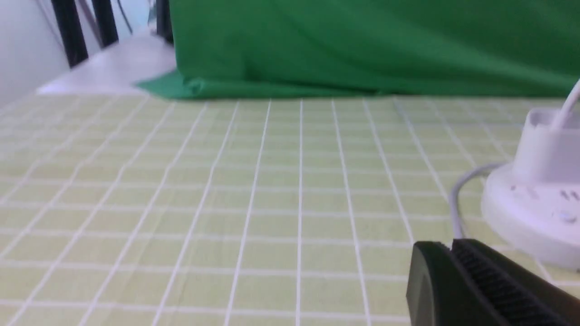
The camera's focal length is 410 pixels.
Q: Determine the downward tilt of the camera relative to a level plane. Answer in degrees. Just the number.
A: 30
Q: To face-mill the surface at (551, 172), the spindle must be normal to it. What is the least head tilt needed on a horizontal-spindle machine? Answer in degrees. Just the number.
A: 1
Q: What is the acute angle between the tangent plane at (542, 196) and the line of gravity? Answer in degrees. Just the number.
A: 90
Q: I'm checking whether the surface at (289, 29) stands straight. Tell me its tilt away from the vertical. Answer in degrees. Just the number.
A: 2
